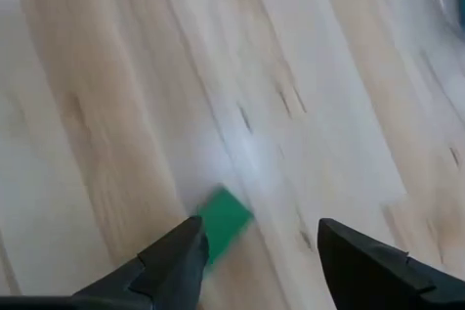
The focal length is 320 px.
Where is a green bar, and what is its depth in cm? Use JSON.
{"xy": [224, 222], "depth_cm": 16.0}
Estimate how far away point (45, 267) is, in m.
0.15
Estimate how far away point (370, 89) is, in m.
0.20
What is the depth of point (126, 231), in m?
0.16
